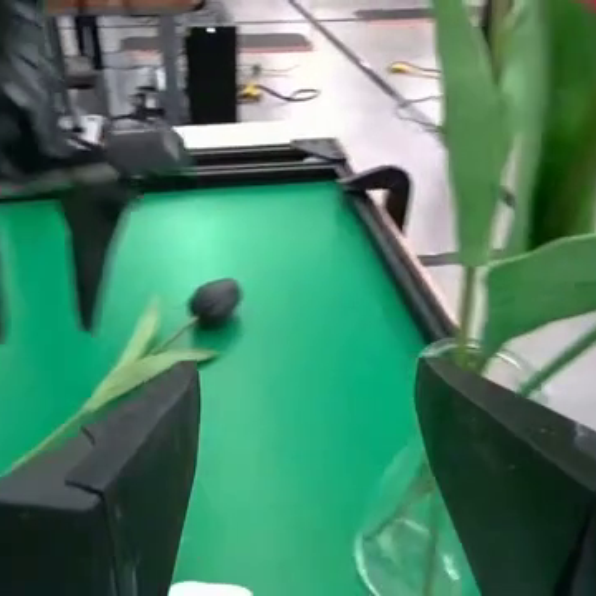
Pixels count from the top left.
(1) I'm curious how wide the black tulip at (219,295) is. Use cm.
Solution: About 4.4 centimetres
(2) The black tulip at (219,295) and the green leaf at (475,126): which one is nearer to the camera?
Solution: The green leaf
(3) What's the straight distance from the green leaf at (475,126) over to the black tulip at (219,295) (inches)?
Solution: About 10.5 inches
